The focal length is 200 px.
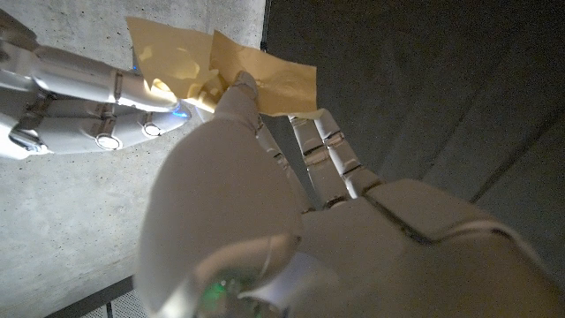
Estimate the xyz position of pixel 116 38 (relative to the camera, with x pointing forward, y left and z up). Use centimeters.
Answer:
(57.4, 47.1, 33.7)

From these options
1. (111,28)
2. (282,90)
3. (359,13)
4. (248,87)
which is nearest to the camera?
(248,87)

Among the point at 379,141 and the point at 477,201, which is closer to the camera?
the point at 477,201

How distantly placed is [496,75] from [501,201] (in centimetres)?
19.7

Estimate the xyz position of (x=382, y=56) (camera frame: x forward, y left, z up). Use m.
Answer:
(0.445, -0.237, 0.223)

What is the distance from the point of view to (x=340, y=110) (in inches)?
21.88

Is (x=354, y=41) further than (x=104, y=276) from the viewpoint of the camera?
No

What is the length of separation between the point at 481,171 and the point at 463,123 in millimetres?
86

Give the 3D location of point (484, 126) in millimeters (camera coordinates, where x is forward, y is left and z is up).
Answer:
(340, -357, 60)

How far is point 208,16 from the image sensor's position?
0.685 m

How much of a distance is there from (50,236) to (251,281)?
1130 mm

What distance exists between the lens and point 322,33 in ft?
1.817

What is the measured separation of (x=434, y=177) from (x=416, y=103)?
146 mm

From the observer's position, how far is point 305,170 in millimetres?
718

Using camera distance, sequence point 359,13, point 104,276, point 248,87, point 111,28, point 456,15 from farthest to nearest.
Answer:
point 104,276 > point 111,28 > point 359,13 > point 456,15 > point 248,87

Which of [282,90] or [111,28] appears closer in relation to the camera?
[282,90]

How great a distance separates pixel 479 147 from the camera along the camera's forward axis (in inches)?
13.76

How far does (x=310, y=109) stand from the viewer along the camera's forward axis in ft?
0.468

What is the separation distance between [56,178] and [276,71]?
916 mm

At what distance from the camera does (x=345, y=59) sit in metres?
0.516

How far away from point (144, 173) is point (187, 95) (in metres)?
0.909

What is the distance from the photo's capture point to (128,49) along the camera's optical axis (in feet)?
1.972

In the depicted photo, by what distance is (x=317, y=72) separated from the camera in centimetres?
59.5
